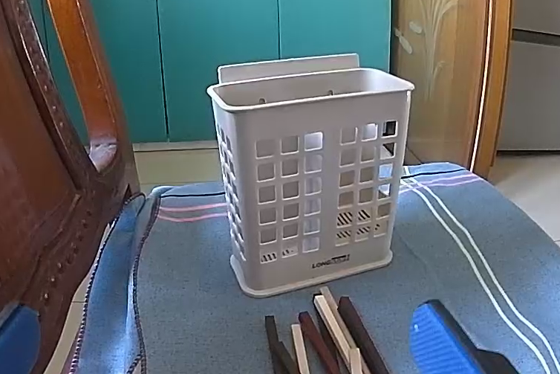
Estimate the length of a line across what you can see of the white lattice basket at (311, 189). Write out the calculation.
True span ≈ 17.9 cm
Edge pixels: (306, 58), (336, 279)
Span in the image = √((336 - 306)² + (279 - 58)²) = 223 px
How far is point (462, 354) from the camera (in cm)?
8.2
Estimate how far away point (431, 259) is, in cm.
36.0
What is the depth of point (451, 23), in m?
1.106
